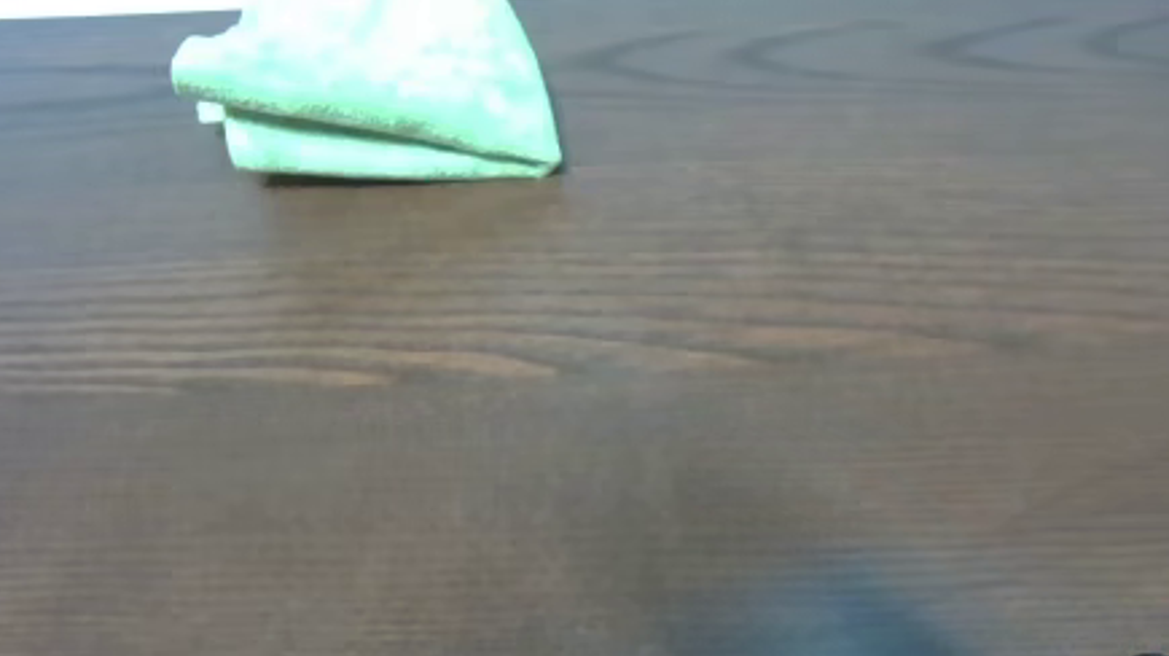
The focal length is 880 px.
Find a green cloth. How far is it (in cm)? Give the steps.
Position in the image: (356, 84)
Endpoints: (176, 86), (544, 86)
Span in pixels = 544 - 176 = 368 px
Real span ≈ 15.2 cm
Distance from the camera = focal length · real span / span in pixels = 880 · 15.2 / 368 = 36.3 cm
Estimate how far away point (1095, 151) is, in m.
0.421
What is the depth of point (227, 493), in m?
0.286
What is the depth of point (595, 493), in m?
0.283
